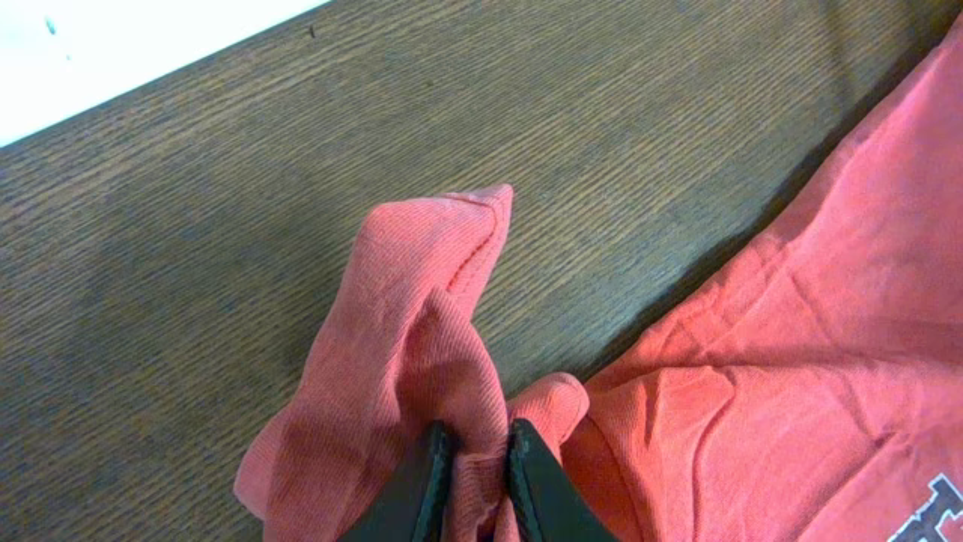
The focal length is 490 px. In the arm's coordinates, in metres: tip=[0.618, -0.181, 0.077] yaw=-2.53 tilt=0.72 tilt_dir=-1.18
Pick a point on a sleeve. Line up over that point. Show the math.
Sleeve: at (407, 362)
Spot straight below the gripper: (478, 444)
Gap right in the picture: about -0.014 m
Gap up in the picture: about 0.016 m
Picture right, in the arm's axes = (cos(yaw), sin(yaw)) = (cos(-2.53), sin(-2.53)) = (-0.819, -0.574)
Picture up, in the arm's axes = (-sin(yaw), cos(yaw)) = (0.574, -0.819)
Move = gap right * picture right + gap up * picture up = -0.014 * (-0.819, -0.574) + 0.016 * (0.574, -0.819) = (0.021, -0.005) m
Goal = tip + move = (0.618, -0.181) + (0.021, -0.005) = (0.639, -0.186) m
Distance to move = sqrt(0.021^2 + (-0.005)^2) = 0.022 m
Lined up before moving (within 0.02 m)? 0.022 >= 0.02, so no
